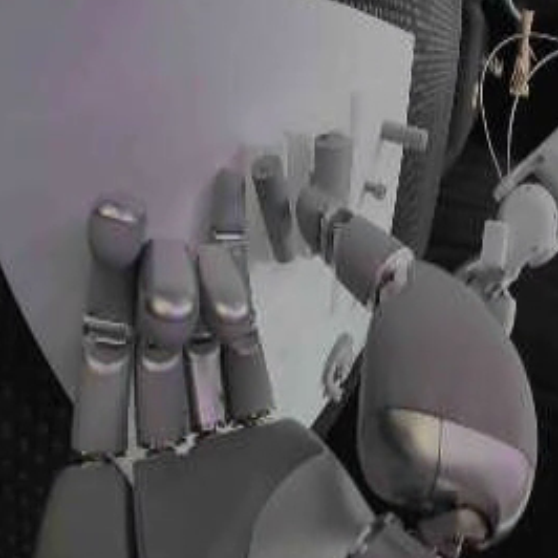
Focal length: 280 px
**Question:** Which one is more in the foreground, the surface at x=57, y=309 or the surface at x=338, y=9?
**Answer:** The surface at x=57, y=309.

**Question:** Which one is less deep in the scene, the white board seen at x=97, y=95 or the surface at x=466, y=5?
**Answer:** The white board seen at x=97, y=95.

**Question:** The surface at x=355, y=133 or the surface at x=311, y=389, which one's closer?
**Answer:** The surface at x=355, y=133.

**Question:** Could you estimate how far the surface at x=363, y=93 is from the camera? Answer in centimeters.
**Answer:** 21.2 cm.

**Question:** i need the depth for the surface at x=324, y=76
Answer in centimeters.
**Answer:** 16.8 cm.

